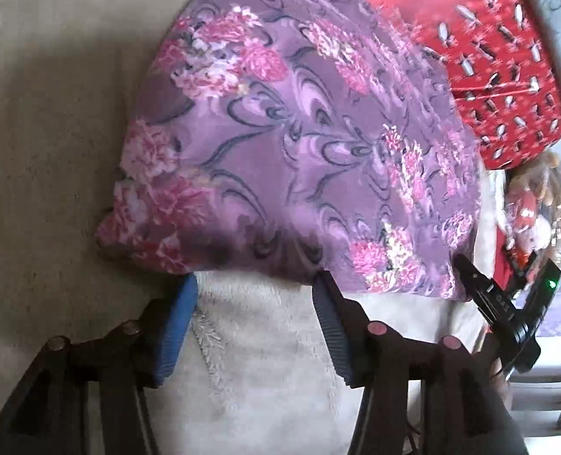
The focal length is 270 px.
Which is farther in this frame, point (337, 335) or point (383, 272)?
point (383, 272)

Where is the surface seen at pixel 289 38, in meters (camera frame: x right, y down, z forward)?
(0.007, -0.101, 0.118)

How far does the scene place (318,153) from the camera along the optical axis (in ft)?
0.41

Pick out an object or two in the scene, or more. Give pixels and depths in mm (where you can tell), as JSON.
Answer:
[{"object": "red penguin fabric", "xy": [463, 29]}, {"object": "cloth", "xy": [302, 133], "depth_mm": 121}, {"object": "beige blanket", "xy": [21, 133]}]

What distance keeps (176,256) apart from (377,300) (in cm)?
14.2

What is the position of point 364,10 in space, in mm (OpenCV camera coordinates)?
(90, -210, 188)

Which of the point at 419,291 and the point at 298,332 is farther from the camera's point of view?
the point at 419,291

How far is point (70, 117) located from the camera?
72 millimetres

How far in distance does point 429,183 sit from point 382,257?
0.353 ft

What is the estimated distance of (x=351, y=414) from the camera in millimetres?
162

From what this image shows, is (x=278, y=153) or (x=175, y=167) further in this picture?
(x=278, y=153)

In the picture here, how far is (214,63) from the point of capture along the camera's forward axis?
0.313 ft

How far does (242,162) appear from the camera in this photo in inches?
4.05

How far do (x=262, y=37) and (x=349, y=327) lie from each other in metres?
0.13

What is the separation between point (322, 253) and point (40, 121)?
13.7 centimetres

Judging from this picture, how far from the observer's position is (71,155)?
74 mm

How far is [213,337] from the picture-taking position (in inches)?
4.16

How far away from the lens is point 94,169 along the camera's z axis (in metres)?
0.08
